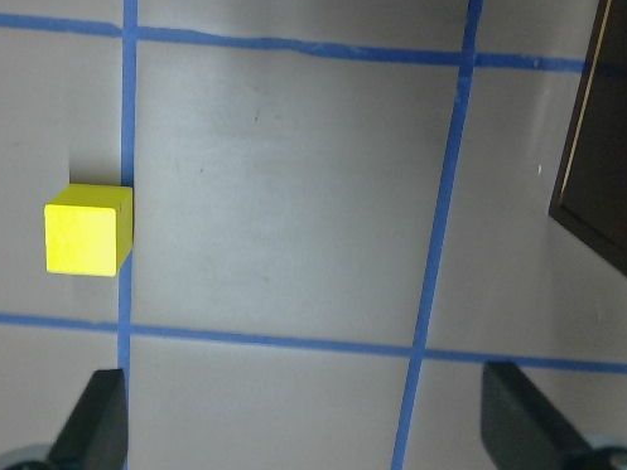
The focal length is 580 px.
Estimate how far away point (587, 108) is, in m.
0.410
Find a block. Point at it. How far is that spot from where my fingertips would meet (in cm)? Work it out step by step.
Where the fingertips would meet: at (299, 379), depth ≈ 16.0 cm
Block: at (90, 218), depth ≈ 40.4 cm
Forward = object depth − fingertip depth = 40.4 − 16.0 = 24.4 cm
Right of the fingertips ≈ -12.6 cm
Down from the fingertips ≈ -2.4 cm
Total distance = √(forward² + right² + down²) = √(24.4² + (-12.6)² + (-2.4)²) = 27.6 cm
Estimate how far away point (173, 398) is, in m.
0.500
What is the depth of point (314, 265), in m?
0.464
